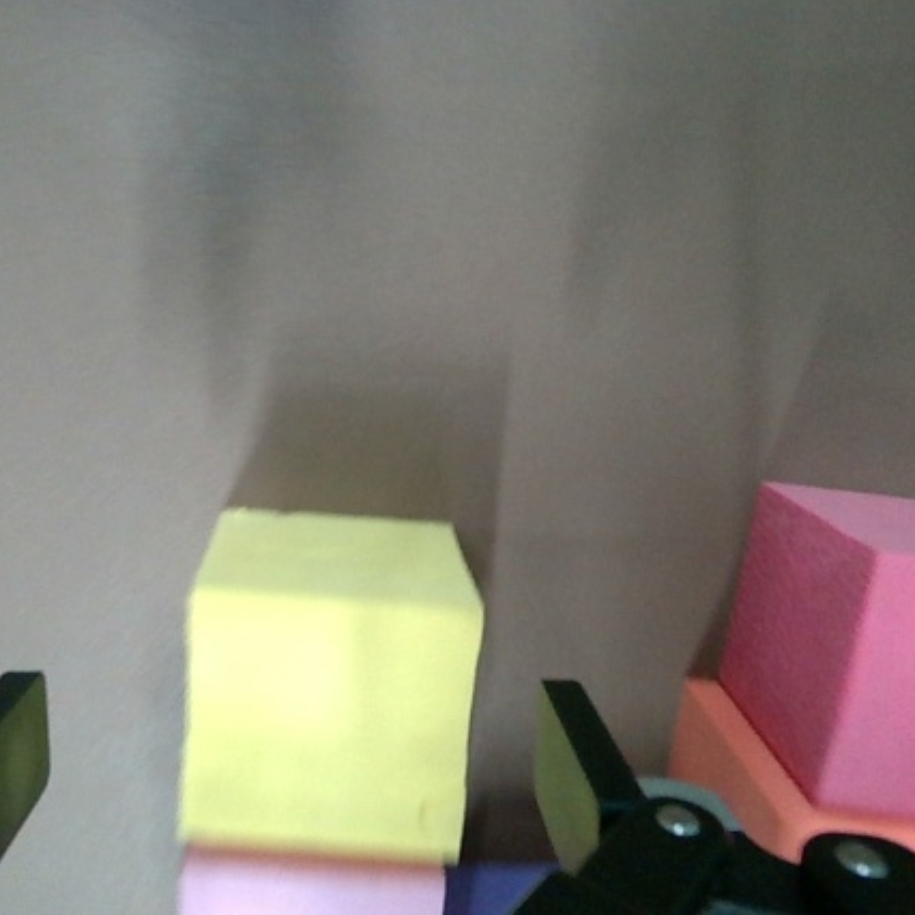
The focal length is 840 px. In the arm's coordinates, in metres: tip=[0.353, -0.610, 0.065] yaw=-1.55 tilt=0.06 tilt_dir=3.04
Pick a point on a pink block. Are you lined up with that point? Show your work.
Pink block: at (222, 881)
Where the gripper would land: (297, 693)
Error right in the image ~ -0.019 m
Error up in the image ~ -0.047 m
Image right, in the arm's axes = (cos(yaw), sin(yaw)) = (cos(-1.55), sin(-1.55)) = (0.021, -1.000)
Image up, in the arm's axes = (-sin(yaw), cos(yaw)) = (1.000, 0.021)
Move = error right * image right + error up * image up = -0.019 * (0.021, -1.000) + (-0.047) * (1.000, 0.021) = (-0.047, 0.018) m
Target = tip + move = (0.353, -0.610) + (-0.047, 0.018) = (0.306, -0.592) m
Distance to move = sqrt((-0.047)**2 + 0.018**2) = 0.050 m
Lined up (within 0.02 m)? 0.050 >= 0.02, so no
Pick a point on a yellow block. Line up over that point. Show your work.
Yellow block: at (331, 626)
Where the gripper would land: (297, 693)
Error right in the image ~ 0.007 m
Error up in the image ~ 0.016 m
Image right, in the arm's axes = (cos(yaw), sin(yaw)) = (cos(-1.55), sin(-1.55)) = (0.021, -1.000)
Image up, in the arm's axes = (-sin(yaw), cos(yaw)) = (1.000, 0.021)
Move = error right * image right + error up * image up = 0.007 * (0.021, -1.000) + 0.016 * (1.000, 0.021) = (0.016, -0.007) m
Target = tip + move = (0.353, -0.610) + (0.016, -0.007) = (0.369, -0.617) m
Distance to move = sqrt(0.016**2 + (-0.007)**2) = 0.017 m
Already lined up (within 0.02 m)? 0.017 < 0.02, so yes
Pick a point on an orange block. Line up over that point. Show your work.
Orange block: at (718, 754)
Where the gripper would land: (297, 693)
Error right in the image ~ 0.106 m
Error up in the image ~ -0.037 m
Image right, in the arm's axes = (cos(yaw), sin(yaw)) = (cos(-1.55), sin(-1.55)) = (0.021, -1.000)
Image up, in the arm's axes = (-sin(yaw), cos(yaw)) = (1.000, 0.021)
Move = error right * image right + error up * image up = 0.106 * (0.021, -1.000) + (-0.037) * (1.000, 0.021) = (-0.035, -0.107) m
Target = tip + move = (0.353, -0.610) + (-0.035, -0.107) = (0.318, -0.717) m
Distance to move = sqrt((-0.035)**2 + (-0.107)**2) = 0.113 m
Already lined up (within 0.02 m)? 0.113 >= 0.02, so no
